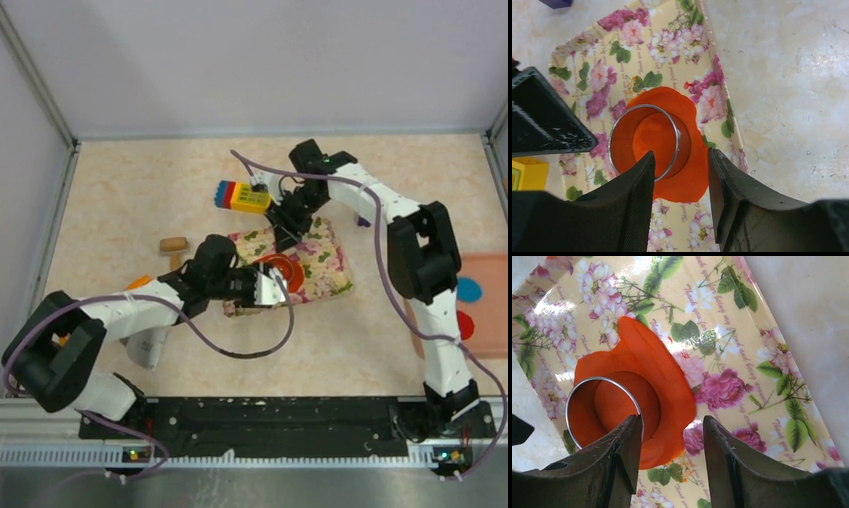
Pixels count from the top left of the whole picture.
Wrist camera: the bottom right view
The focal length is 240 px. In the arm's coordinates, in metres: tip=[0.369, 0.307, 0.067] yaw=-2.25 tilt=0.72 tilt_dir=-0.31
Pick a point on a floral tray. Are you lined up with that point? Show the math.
Floral tray: at (549, 308)
Going straight down, the gripper lands at: (687, 404)
Offset right in the image ≈ -0.135 m
Offset up in the image ≈ 0.078 m
Image right, in the arm's axes = (cos(yaw), sin(yaw)) = (cos(-2.25), sin(-2.25)) = (-0.628, -0.778)
Image up, in the arm's axes = (-sin(yaw), cos(yaw)) = (0.778, -0.628)
Move = offset right × image right + offset up × image up = -0.135 × (-0.628, -0.778) + 0.078 × (0.778, -0.628) = (0.145, 0.056) m
Goal = tip + move = (0.369, 0.307) + (0.145, 0.056) = (0.514, 0.363) m
Length of the move = √(0.145² + 0.056²) = 0.155 m
Lined up (within 0.02 m)? 0.155 ≥ 0.02, so no
